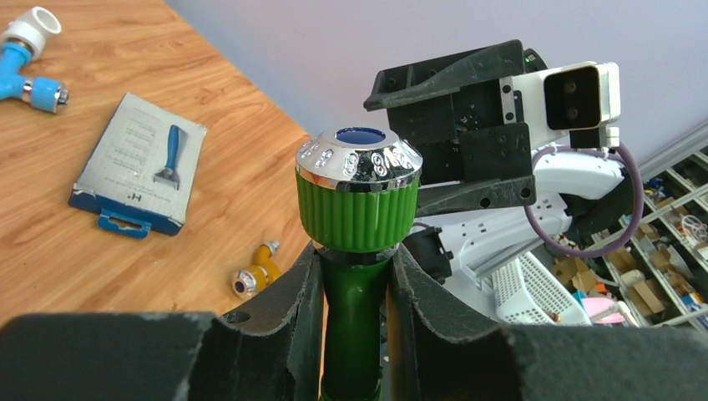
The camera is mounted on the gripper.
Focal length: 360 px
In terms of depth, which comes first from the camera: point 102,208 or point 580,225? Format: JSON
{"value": "point 102,208"}
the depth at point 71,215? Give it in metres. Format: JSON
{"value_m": 0.386}
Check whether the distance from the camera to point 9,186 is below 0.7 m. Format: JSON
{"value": true}
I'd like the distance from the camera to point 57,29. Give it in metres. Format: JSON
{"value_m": 0.470}
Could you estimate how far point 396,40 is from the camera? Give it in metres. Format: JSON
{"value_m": 0.733}
